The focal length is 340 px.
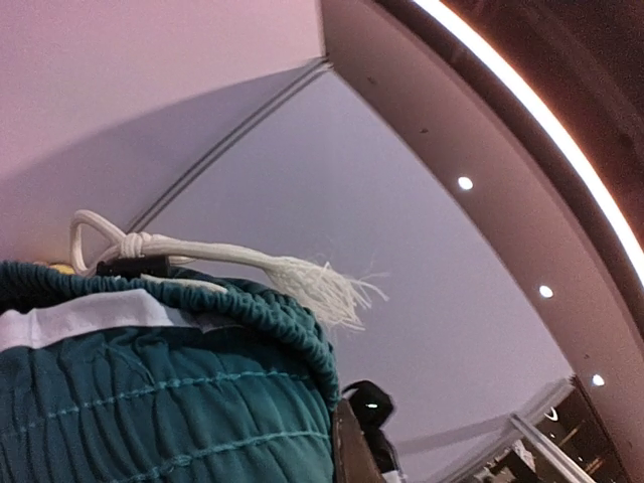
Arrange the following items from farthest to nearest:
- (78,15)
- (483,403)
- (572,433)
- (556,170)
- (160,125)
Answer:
(572,433) > (556,170) > (483,403) > (160,125) > (78,15)

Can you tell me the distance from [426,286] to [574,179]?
7.182 ft

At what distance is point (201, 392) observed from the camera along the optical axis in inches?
2.73

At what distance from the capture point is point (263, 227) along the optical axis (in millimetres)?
791

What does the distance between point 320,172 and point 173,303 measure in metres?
0.73

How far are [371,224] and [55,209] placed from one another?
67.1cm

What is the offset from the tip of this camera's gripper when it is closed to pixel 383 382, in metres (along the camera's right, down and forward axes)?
(0.149, 0.287, 0.642)

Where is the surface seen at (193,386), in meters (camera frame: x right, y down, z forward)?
(-0.029, 0.035, 0.070)

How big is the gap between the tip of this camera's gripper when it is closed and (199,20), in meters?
0.55

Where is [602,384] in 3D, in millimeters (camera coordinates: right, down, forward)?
(2768, 1456, 2337)

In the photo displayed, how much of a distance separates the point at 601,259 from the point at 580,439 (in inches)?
90.51

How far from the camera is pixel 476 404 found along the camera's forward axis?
70.0 centimetres

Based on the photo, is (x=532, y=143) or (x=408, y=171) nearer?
(x=408, y=171)

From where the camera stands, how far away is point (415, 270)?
75.0 cm

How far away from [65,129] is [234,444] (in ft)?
1.81

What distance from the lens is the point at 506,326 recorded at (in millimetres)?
714

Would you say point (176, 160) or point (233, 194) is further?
point (233, 194)

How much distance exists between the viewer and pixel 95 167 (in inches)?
21.05

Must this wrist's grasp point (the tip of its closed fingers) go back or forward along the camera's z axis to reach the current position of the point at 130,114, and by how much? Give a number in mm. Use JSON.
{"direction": "forward", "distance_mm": 410}

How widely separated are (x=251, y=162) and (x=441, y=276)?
0.52 meters

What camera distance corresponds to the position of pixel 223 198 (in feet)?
2.65

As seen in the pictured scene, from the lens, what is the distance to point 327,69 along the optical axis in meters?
0.81

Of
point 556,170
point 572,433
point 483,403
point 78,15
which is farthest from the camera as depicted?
point 572,433

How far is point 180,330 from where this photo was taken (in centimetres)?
8.2

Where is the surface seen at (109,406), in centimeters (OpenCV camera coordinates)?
(-5.0, 4.0, 6.4)

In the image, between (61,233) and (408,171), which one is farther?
(408,171)

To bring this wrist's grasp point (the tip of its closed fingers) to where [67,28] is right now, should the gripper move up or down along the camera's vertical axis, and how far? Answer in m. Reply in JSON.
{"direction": "up", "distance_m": 0.307}
